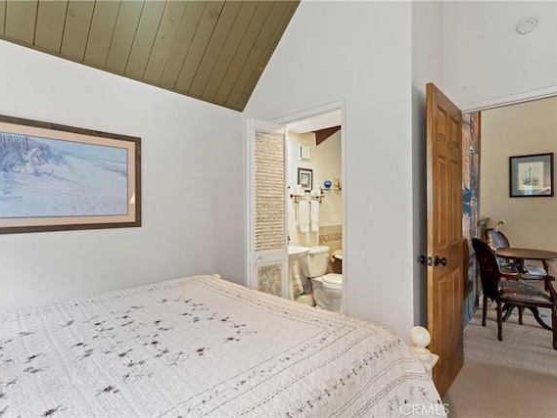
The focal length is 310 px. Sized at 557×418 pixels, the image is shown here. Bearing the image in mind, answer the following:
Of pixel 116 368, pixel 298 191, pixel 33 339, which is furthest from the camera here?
pixel 298 191

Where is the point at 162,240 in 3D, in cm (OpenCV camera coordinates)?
(-91, 25, 242)

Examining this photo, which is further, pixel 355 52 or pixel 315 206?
pixel 315 206

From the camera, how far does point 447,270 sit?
208 cm

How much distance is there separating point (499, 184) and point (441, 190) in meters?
3.11

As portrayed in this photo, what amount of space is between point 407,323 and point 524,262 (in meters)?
2.78

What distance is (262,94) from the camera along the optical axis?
2.89 m

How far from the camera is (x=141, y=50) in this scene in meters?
2.17

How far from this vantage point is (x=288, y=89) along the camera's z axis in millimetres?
2665

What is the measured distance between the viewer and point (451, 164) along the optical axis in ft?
7.20

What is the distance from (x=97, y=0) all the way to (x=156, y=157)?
1.01 metres

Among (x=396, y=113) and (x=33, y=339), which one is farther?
(x=396, y=113)

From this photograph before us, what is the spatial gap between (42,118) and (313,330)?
78.8 inches

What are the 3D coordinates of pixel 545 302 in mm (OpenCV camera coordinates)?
(2413, 849, 2672)

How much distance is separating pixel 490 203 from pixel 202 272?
164 inches

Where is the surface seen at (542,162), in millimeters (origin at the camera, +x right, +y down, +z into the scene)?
(3484, -605, 3901)

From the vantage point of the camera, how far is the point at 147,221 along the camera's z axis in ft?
7.67

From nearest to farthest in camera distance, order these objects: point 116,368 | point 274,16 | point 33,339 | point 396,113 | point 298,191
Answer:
1. point 116,368
2. point 33,339
3. point 396,113
4. point 274,16
5. point 298,191

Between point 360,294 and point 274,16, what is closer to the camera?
point 360,294

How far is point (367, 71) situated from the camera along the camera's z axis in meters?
2.09

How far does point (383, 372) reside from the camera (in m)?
1.17

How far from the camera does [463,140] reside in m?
3.18

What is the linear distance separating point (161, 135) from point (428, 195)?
199 cm
